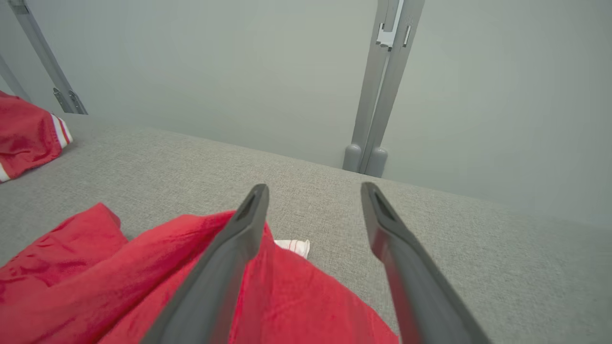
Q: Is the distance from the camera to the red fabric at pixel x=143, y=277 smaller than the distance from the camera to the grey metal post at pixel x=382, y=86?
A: yes
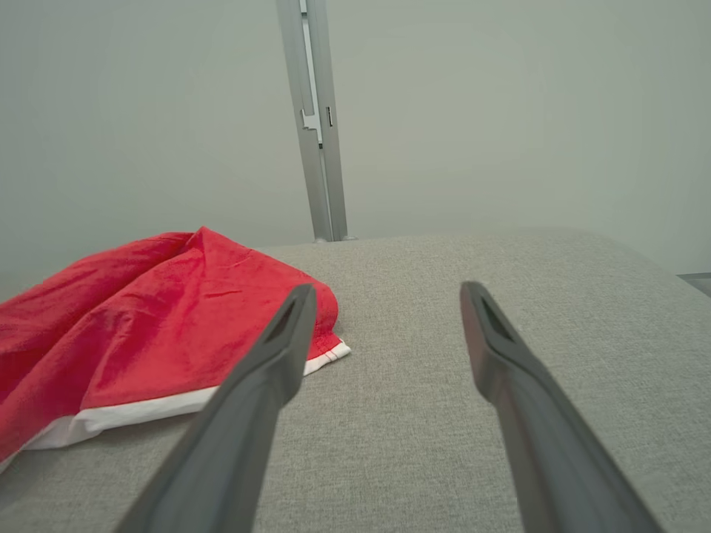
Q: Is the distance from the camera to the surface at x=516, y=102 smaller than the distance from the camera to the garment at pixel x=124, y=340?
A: no
